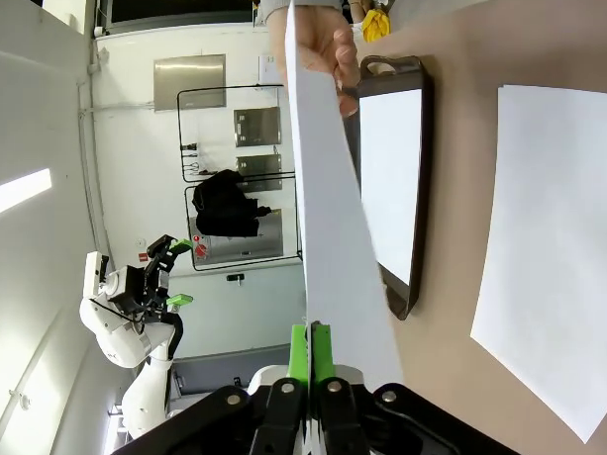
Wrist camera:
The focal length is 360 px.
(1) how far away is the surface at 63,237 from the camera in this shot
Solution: 2.76 m
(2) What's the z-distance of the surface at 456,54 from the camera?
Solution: 0.36 m
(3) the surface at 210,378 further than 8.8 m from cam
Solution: No
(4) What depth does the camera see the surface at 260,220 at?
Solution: 4.29 m
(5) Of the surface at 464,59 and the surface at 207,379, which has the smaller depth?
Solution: The surface at 464,59
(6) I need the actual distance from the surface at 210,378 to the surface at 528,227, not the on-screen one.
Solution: 5.00 m
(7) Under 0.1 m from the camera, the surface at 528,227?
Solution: No
